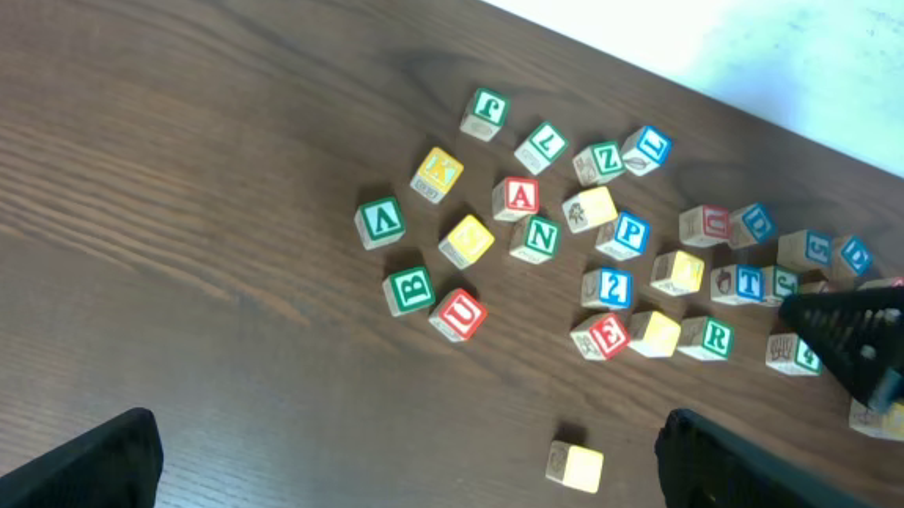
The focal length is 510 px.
**Question:** Turning the picture 90 degrees anticlockwise into portrait, which half would hold the blue-lettered block at (623, 236), the top or bottom?
(1) top (2) bottom
**Answer:** 1

**Question:** Would rotating the camera to the left push the blue-lettered block at (623, 236) further from the centre of view?
(1) no (2) yes
**Answer:** 2

